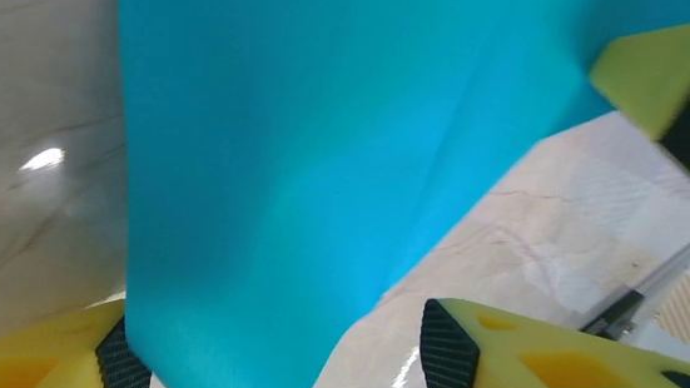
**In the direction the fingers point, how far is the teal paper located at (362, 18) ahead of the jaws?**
Looks like 0.031 m.

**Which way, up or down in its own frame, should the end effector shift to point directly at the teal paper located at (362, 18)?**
You'd move up.

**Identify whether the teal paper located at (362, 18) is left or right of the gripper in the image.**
My answer: right.

